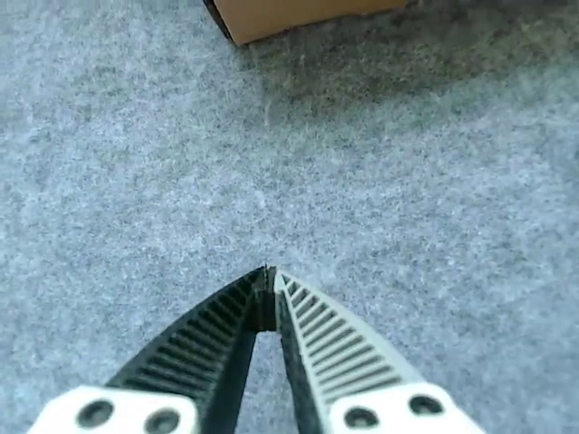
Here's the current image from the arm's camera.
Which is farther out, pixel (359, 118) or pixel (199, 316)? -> Pixel (359, 118)
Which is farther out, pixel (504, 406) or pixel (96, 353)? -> Pixel (96, 353)
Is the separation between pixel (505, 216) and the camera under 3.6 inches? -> No
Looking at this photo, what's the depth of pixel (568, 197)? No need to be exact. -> 5 inches
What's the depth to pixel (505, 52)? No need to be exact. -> 6 inches
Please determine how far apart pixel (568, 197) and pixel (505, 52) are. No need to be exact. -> 2 inches
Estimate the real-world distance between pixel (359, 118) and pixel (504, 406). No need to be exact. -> 4 inches
